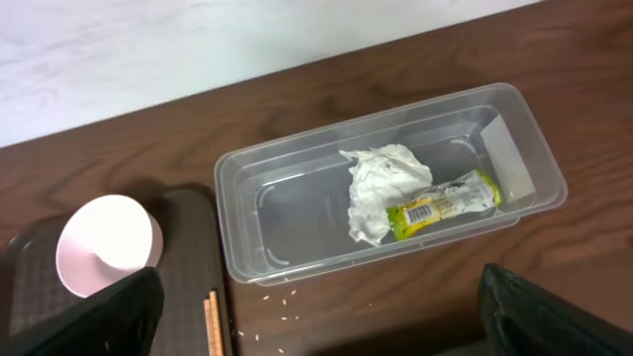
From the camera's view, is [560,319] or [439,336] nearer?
[560,319]

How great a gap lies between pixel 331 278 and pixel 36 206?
0.433 metres

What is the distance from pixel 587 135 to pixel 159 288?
0.503m

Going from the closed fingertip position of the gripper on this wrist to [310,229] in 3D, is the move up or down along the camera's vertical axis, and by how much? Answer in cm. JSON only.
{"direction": "down", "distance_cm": 3.1}

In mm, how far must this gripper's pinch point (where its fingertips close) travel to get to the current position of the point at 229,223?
237

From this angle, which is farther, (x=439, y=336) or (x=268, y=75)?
(x=268, y=75)

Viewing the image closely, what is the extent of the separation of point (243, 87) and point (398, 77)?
0.739 feet

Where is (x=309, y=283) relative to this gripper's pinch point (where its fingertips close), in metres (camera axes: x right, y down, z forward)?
(-0.005, 0.093, 0.288)

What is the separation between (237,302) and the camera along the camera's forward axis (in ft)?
1.263

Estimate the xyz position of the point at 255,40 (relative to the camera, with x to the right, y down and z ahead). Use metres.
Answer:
(-0.075, -0.177, 0.414)

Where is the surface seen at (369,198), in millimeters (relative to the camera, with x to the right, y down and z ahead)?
(67, 26, 384)

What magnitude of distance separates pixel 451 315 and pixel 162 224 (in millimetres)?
371

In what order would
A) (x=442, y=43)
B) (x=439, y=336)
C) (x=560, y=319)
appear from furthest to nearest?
(x=442, y=43) → (x=439, y=336) → (x=560, y=319)

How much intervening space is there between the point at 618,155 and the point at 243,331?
0.500m

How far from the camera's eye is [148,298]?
0.089 meters

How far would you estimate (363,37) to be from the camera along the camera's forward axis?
0.456 meters

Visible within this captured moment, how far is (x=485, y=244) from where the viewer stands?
37.5cm

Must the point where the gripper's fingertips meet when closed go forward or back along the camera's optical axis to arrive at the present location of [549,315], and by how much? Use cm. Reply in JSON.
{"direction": "back", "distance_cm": 2.7}

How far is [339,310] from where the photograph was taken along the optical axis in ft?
1.215

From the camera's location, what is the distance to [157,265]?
40.7 cm

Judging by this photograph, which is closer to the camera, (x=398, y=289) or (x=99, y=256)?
(x=398, y=289)

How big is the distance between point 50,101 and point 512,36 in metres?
0.647

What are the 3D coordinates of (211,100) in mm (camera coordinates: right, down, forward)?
(-153, -114, 477)

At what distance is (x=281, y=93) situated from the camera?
1.535 feet

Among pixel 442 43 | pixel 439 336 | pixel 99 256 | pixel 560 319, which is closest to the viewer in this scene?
pixel 560 319

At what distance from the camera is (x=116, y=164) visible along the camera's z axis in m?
0.462

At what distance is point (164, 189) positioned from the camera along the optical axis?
44.1 centimetres
